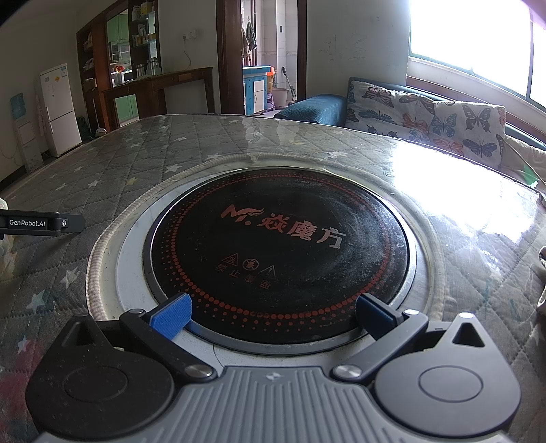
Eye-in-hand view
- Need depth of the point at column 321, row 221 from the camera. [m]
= 0.226
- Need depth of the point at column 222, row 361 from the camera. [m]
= 0.127
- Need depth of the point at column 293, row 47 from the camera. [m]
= 3.313
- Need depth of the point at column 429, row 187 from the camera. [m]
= 0.279
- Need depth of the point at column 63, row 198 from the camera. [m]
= 0.271
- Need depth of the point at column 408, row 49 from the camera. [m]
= 1.249
